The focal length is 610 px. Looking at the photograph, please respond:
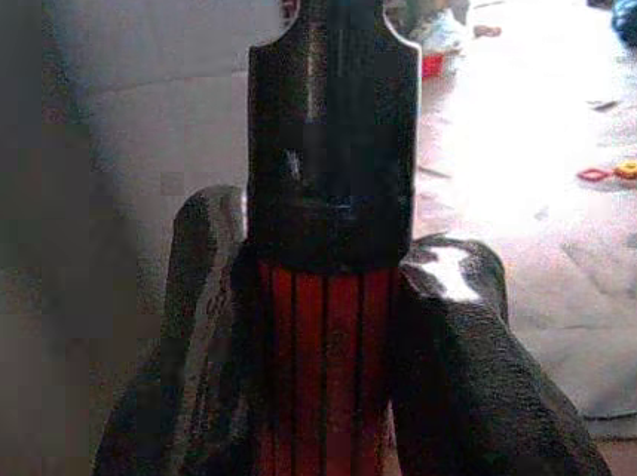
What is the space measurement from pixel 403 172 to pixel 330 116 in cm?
1.2

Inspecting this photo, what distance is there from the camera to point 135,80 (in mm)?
836

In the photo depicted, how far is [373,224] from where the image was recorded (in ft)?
0.250

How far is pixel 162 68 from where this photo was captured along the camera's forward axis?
0.823 meters

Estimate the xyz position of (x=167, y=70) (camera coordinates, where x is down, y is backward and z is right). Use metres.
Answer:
(-0.231, -0.823, -0.209)

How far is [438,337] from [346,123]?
28 millimetres

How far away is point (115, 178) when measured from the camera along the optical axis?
2.981 ft

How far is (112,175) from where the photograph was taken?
907 mm

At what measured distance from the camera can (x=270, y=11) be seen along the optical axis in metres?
0.761

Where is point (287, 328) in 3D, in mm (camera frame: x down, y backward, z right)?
(12, -81, -4)

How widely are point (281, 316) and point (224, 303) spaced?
0.45 inches

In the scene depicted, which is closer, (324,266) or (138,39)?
(324,266)

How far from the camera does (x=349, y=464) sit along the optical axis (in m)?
0.092

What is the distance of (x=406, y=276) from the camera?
0.085m

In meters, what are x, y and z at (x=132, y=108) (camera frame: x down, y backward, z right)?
(-0.186, -0.856, -0.267)

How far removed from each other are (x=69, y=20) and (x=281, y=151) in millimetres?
852

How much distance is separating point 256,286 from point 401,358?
2.2 cm

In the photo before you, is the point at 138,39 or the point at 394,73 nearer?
the point at 394,73

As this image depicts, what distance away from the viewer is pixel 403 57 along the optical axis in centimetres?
7.2

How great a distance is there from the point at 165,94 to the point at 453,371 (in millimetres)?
835
